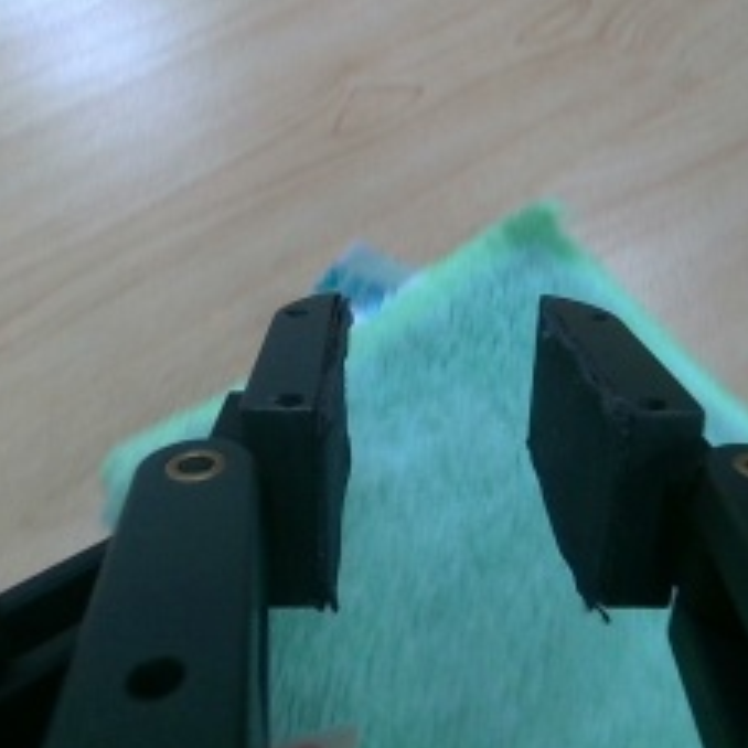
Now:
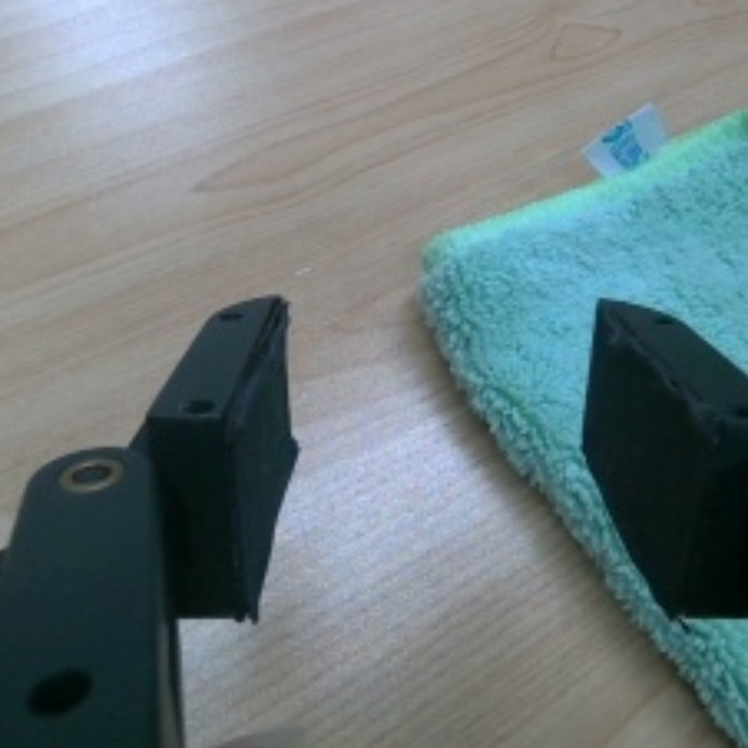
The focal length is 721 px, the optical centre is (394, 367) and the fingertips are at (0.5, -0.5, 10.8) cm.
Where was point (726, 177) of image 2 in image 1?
[496, 302]
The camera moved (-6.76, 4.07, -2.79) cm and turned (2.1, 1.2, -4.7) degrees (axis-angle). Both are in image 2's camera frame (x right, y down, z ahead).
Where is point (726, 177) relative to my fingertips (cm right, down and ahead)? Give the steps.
Same point in image 1: (496, 302)
Lens distortion: small
Corrected for the turn = (496, 302) rotated by (-2.1, -1.2, 4.7) degrees = (484, 337)
Disparity in x = 484 − 726 = -242 px
Pixels from centre = 484 − 394 = 90 px
Depth = (focal length × move right − pixels from centre × move ahead) / disparity = (721 × (-6.76) − 90 × (-2.79)) / (-242) = (-4873.96 − (-251.1)) / (-242) = -4622.86 / (-242) = 19.1 cm
Right of the camera = (x − centre x) × depth / focal length = (726 − 394) × 19.1 / 721 = 8.8 cm
Down from the camera = (y − centre y) × depth / focal length = (177 − 367) × 19.1 / 721 = -5.0 cm
From the fingertips = (right, down, depth) − fingertips = (8.8, -5.0, 19.1) − (0.5, -0.5, 10.8) = (8.3, -4.5, 8.3) cm
Is that point where the fingertips would close? no
